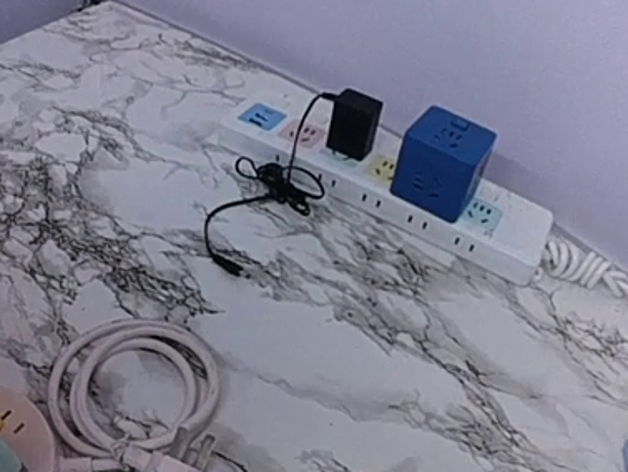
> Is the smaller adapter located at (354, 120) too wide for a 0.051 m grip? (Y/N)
N
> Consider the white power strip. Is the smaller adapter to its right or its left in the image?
left
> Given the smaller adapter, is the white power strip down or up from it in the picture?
down
